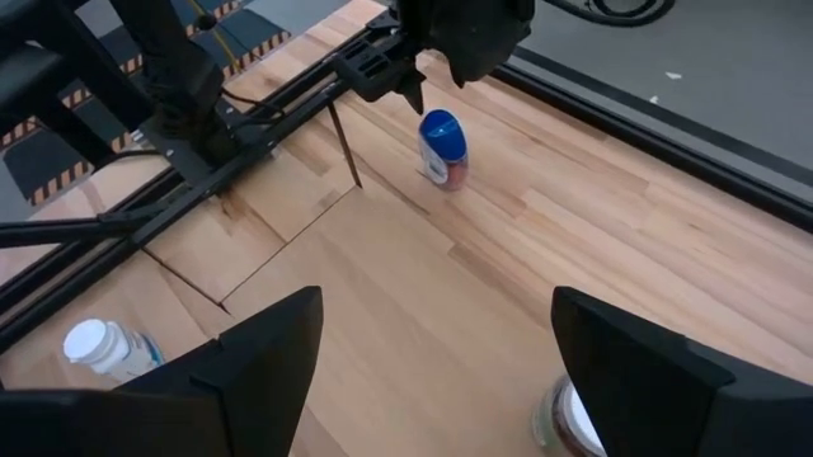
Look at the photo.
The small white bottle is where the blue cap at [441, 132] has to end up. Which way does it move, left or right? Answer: left
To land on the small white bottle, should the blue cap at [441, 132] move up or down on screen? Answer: down
